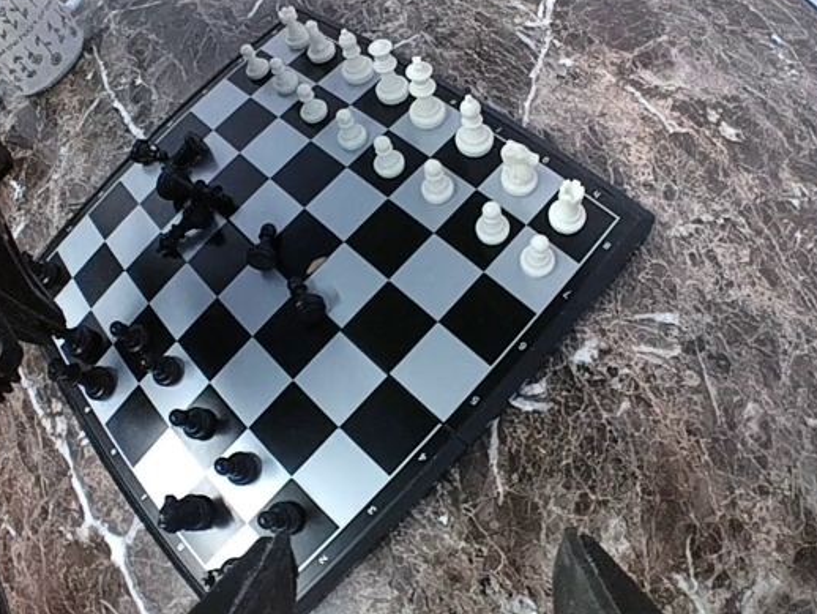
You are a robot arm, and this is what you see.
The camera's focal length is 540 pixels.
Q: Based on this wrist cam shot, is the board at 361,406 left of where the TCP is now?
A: Yes.
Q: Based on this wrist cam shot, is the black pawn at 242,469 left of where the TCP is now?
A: Yes.
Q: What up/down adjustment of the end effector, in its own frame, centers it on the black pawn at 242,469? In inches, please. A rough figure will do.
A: Move the gripper 3 inches down.
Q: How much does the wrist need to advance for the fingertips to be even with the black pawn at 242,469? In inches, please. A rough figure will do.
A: Close to 4 inches.
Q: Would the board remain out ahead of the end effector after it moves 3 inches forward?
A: Yes.
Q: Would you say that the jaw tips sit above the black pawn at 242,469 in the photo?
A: No.
